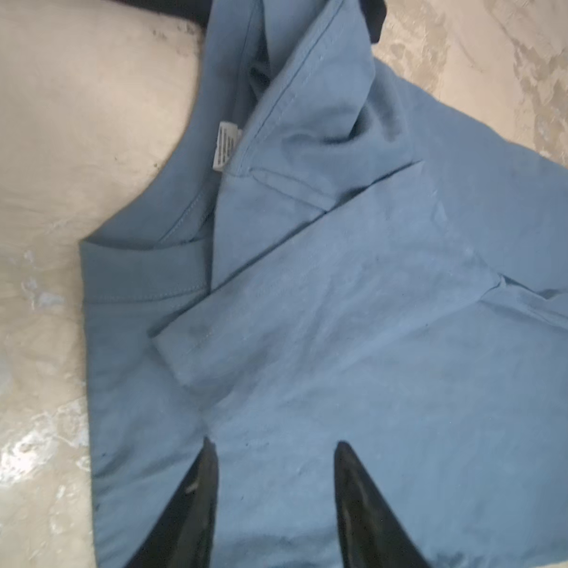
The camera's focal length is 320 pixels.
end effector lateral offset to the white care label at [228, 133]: 25 millimeters to the left
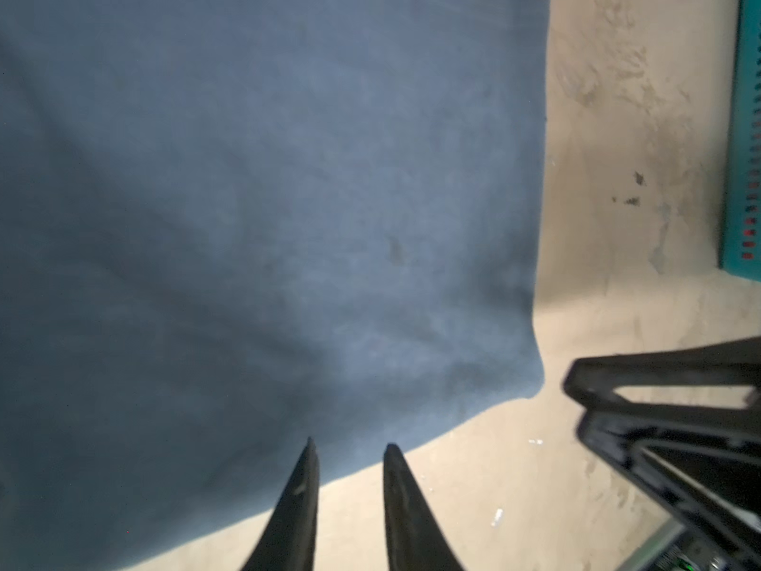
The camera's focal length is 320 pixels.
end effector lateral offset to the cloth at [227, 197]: 37 millimeters to the left
